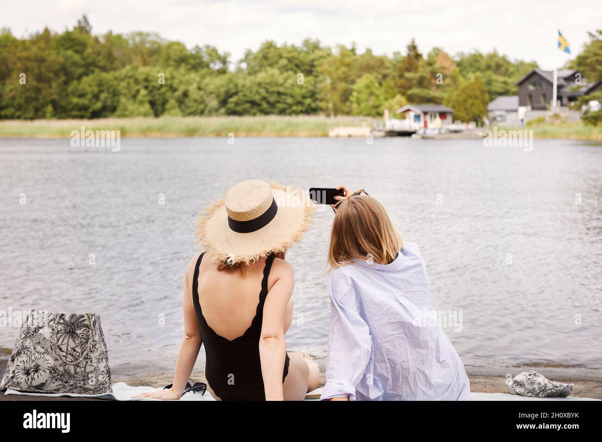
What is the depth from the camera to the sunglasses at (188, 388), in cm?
314.6
